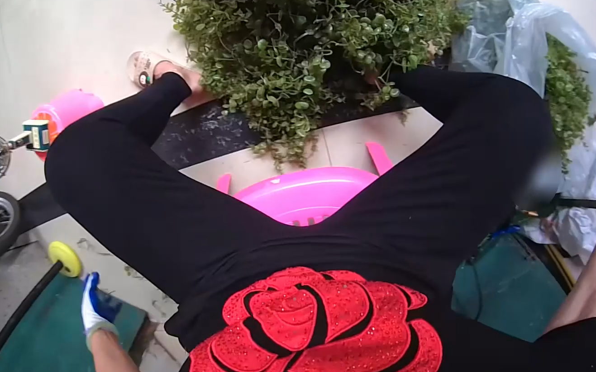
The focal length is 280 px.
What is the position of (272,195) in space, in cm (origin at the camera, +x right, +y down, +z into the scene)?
(-4.3, 1.6, 46.6)

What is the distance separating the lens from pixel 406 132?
2.320 feet

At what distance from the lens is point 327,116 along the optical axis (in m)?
0.68

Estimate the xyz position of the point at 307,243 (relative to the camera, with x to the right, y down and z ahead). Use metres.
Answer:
(0.012, 0.069, 0.331)

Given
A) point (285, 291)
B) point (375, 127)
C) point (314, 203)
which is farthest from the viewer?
point (375, 127)

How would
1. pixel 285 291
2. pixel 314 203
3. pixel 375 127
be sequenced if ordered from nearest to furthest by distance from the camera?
pixel 285 291
pixel 314 203
pixel 375 127

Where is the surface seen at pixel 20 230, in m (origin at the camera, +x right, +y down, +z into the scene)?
(-1.282, 0.174, 0.784)

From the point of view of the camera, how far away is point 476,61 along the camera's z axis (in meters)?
0.50

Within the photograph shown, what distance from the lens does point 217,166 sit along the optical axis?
2.431 ft

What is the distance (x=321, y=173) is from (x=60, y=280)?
1.25 m

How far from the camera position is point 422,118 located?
68.9 centimetres

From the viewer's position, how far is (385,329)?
0.18 metres

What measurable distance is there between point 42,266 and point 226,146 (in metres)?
1.11

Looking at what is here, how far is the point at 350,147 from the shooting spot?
2.427 feet

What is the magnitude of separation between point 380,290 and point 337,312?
43mm

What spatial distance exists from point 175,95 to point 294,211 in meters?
0.33

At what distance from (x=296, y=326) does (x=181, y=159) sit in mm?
644

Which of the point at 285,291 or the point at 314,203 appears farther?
the point at 314,203

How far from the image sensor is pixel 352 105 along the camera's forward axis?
65.1cm

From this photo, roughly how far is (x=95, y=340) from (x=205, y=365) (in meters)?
0.37

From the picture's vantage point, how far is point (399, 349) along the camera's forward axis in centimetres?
16.1
